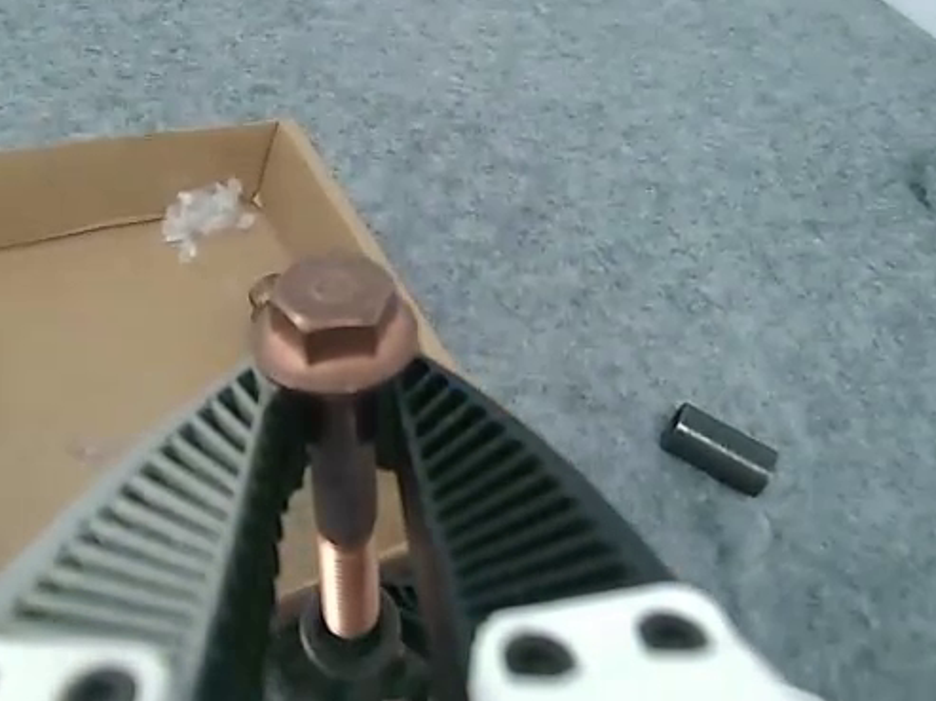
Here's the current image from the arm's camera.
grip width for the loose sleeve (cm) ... 2
